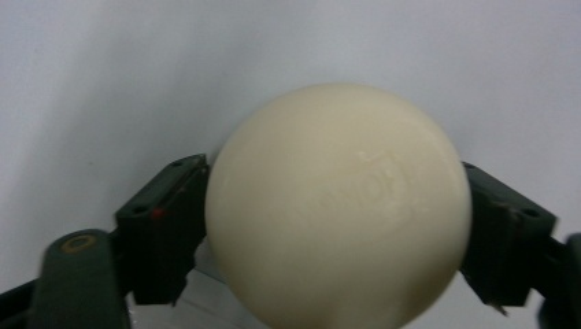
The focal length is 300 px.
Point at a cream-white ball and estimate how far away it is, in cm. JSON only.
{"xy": [337, 203], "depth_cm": 6.6}
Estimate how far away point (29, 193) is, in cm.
10.7
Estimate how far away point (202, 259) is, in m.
0.091
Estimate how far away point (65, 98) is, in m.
0.106
